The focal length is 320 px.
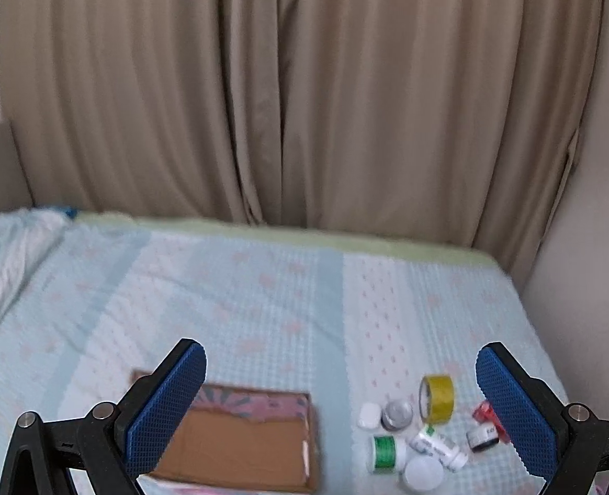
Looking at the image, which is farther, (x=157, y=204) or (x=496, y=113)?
(x=157, y=204)

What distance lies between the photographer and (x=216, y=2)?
24.95 inches

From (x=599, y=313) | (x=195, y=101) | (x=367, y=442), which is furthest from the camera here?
(x=195, y=101)

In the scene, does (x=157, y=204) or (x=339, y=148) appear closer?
(x=339, y=148)

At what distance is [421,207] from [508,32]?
0.586 meters

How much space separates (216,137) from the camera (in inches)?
33.82

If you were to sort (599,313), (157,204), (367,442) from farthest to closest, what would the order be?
(157,204)
(599,313)
(367,442)

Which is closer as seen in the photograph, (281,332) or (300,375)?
(300,375)

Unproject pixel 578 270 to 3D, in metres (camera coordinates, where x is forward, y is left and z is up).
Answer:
(0.667, -0.767, -0.064)

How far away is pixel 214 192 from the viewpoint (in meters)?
1.010

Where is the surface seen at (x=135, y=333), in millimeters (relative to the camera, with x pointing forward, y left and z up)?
(650, 392, -192)

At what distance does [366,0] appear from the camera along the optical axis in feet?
1.993

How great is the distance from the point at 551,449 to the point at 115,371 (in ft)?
2.379

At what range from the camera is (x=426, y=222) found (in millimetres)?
941

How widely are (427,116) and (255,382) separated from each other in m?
0.750

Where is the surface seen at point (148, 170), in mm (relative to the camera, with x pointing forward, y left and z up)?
(949, 514, 249)

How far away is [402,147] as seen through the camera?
0.816 m

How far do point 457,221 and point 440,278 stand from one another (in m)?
0.243

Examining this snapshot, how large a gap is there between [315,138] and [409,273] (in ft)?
1.511

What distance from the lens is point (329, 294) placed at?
78.0 centimetres

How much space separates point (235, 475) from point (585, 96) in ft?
4.049

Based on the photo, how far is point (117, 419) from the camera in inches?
2.58

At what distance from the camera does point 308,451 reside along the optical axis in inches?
16.04
